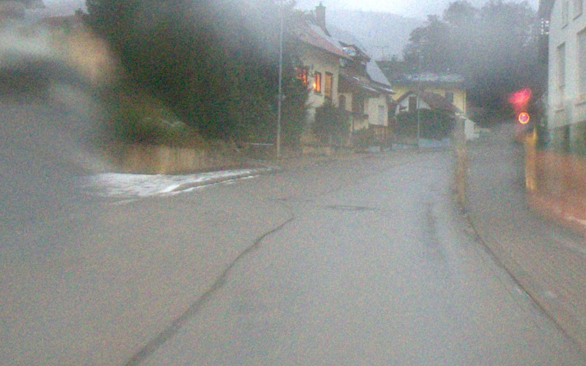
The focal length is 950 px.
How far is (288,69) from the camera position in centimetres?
4568

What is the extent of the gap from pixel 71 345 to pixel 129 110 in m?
21.5

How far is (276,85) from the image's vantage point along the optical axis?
44580 mm

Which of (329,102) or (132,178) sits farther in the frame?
(329,102)

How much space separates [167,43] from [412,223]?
59.3 feet

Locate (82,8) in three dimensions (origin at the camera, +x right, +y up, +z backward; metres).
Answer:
(-7.89, 6.27, -36.10)

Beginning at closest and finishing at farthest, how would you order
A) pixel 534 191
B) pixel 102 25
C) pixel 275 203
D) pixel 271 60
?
pixel 275 203 < pixel 534 191 < pixel 102 25 < pixel 271 60

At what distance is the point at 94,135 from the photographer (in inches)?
1080

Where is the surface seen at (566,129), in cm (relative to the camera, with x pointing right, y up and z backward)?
(1031, 191, -3498)

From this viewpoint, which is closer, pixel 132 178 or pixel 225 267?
pixel 225 267

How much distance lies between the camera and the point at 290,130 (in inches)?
1756

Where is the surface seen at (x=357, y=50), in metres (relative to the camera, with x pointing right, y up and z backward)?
(4.65, 9.17, -68.40)

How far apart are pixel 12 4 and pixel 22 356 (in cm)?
3695

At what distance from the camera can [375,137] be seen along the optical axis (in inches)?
2491

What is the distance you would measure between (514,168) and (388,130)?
19588 millimetres

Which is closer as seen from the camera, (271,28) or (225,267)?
(225,267)

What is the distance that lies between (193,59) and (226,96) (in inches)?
84.1

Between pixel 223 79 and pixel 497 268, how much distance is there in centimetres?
2381

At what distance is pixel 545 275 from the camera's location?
998 centimetres

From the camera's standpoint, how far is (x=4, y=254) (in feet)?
36.5

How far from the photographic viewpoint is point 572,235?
529 inches

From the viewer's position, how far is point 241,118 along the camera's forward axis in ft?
116

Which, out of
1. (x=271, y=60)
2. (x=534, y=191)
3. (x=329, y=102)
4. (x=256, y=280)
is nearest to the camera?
(x=256, y=280)
